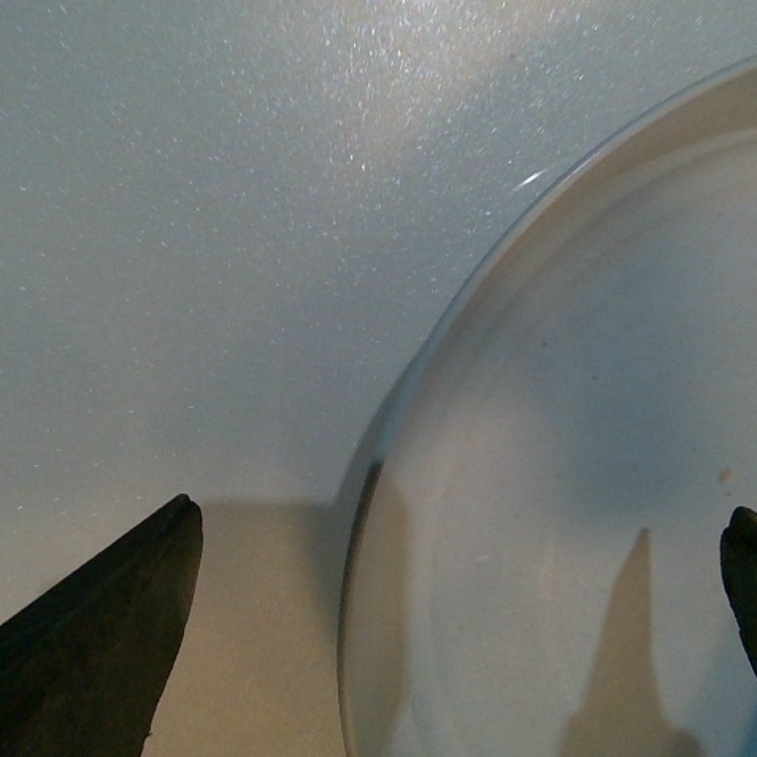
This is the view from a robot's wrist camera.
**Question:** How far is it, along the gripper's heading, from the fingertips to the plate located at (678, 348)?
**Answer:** approximately 29 mm

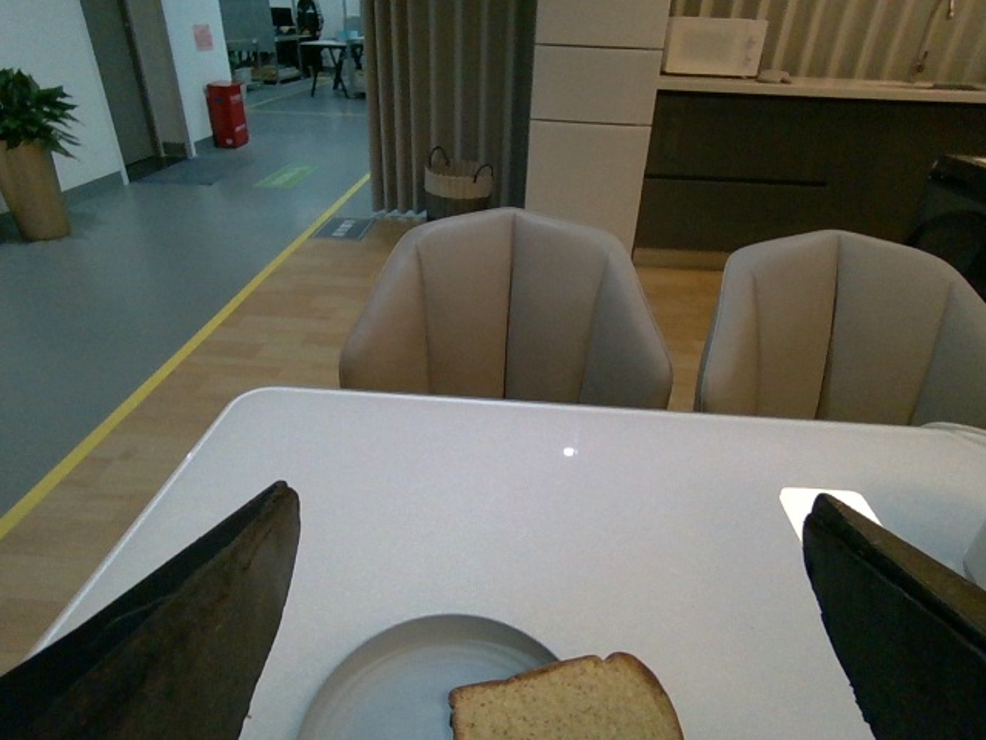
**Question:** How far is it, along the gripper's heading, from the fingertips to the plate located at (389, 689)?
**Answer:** approximately 186 mm

